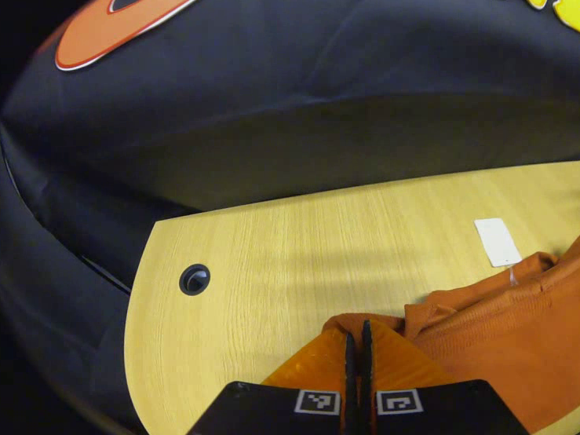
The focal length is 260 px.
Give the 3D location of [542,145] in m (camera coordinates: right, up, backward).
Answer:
(0.404, 0.147, -0.241)

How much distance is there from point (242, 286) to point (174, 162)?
191 mm

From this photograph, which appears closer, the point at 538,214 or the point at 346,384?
the point at 346,384

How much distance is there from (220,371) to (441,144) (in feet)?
1.326

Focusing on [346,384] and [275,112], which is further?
[275,112]

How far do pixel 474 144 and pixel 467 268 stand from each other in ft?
0.645

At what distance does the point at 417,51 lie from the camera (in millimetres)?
165

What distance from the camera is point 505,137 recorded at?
241mm

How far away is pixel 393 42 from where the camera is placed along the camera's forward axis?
0.162 metres

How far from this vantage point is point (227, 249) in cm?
34.9

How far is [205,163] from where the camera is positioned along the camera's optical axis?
11.68 inches

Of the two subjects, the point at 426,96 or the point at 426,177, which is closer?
the point at 426,96

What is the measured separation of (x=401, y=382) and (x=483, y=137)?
343mm

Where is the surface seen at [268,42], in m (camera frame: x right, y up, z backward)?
(-0.034, 0.172, -0.171)

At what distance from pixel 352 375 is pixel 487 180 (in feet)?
1.267

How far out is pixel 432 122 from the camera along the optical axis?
236mm

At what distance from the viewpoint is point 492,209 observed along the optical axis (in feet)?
0.867

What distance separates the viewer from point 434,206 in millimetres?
298

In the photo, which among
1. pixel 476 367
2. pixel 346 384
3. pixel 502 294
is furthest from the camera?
pixel 502 294

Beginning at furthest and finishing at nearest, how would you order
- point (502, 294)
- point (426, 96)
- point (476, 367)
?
1. point (426, 96)
2. point (502, 294)
3. point (476, 367)

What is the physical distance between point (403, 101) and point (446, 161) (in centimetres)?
13.8

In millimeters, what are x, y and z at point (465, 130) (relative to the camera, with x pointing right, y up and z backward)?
(211, 130, -242)

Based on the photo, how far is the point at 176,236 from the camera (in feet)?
1.314
